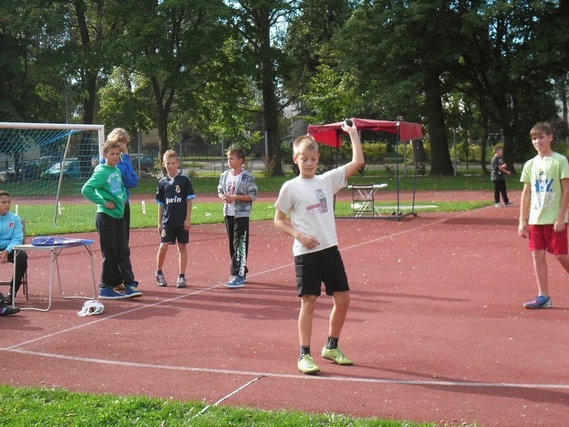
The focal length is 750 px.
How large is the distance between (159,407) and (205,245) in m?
9.51

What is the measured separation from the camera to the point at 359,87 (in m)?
38.9

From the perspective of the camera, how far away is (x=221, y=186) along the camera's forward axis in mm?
10148

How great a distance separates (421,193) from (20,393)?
24.4 metres

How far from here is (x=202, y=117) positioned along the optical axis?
163 ft

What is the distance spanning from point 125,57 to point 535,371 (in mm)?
36803

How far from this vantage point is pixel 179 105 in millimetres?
44125

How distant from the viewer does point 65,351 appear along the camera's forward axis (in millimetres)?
6730

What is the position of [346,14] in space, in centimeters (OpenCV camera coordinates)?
(370, -1179, 4447)

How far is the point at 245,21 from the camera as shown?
41719 millimetres

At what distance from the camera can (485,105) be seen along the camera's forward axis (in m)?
39.2

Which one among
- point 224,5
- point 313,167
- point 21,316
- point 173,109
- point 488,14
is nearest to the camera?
point 313,167

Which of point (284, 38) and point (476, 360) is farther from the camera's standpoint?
point (284, 38)

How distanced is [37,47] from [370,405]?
151 ft

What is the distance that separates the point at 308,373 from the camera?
5832 millimetres

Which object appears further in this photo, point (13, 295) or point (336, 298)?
point (13, 295)

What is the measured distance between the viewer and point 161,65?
39969 millimetres

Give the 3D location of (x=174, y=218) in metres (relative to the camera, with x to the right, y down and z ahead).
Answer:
(-1.47, 0.07, 10.06)

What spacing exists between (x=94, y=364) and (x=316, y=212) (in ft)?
7.37

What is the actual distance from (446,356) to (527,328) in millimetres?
1381

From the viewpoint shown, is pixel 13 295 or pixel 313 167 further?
pixel 13 295

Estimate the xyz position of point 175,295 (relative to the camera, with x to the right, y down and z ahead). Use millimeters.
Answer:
(-1371, 1029, 9477)

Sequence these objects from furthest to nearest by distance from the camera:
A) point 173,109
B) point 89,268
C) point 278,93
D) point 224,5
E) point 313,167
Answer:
point 278,93
point 173,109
point 224,5
point 89,268
point 313,167
